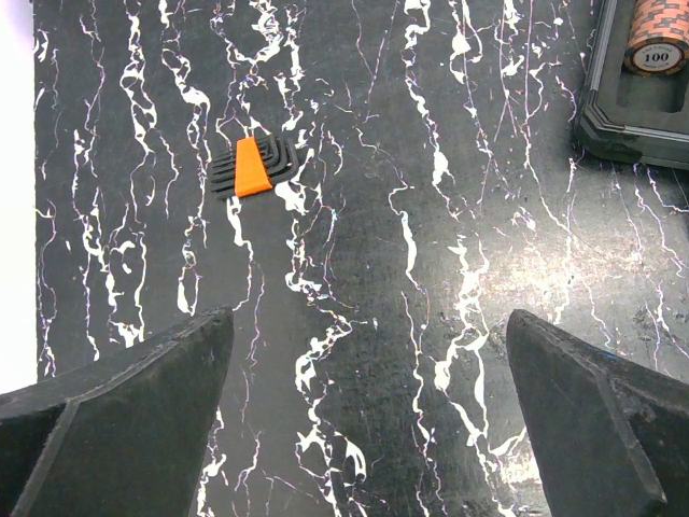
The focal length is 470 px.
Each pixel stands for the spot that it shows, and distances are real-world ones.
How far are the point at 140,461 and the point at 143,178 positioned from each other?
39.1 cm

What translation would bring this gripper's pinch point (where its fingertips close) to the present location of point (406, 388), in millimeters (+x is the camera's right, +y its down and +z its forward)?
(39, 77, 194)

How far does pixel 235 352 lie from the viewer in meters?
0.384

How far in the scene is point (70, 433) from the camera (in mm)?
73

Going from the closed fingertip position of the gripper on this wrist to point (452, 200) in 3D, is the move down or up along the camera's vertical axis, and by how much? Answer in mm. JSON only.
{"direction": "up", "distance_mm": 64}

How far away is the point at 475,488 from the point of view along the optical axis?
0.318 metres

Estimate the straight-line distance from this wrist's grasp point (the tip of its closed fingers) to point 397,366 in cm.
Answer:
21.1

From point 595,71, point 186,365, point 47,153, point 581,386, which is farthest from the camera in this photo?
point 47,153

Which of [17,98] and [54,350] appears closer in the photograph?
[54,350]

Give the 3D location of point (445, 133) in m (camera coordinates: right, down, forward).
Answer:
(0.082, -0.102, 0.375)

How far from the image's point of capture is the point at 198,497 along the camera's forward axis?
1.207 feet

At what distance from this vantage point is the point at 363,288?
0.367 m

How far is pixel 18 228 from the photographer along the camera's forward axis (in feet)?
1.501

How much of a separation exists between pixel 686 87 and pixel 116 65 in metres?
0.492

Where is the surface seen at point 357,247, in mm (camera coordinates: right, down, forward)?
(11, -9, 374)

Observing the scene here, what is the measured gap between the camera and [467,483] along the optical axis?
12.59 inches

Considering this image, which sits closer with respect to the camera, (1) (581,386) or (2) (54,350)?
(1) (581,386)

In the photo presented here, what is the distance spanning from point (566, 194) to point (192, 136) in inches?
12.89

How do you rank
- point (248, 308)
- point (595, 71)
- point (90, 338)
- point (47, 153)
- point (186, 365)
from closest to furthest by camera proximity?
point (186, 365) < point (595, 71) < point (248, 308) < point (90, 338) < point (47, 153)

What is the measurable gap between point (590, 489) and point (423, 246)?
10.93 inches

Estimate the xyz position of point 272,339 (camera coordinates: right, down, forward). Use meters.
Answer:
(-0.057, 0.065, 0.378)

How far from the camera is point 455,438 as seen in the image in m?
0.327

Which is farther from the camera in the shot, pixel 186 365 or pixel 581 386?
pixel 186 365

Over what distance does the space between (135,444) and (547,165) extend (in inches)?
13.39

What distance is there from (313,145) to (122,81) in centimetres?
21.7

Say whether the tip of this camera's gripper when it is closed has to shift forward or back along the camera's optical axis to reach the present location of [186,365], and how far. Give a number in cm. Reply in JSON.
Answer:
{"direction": "back", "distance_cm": 3.3}

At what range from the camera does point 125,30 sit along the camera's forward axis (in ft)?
1.580
